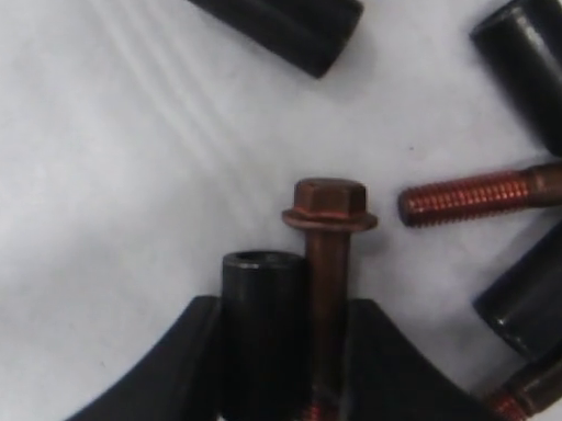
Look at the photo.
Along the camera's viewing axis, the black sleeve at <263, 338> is 10.9 cm out.
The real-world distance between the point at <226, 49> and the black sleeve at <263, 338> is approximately 6.2 cm.
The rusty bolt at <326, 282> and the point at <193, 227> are 3.3 cm apart.
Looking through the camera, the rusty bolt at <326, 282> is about 11.4 cm away.
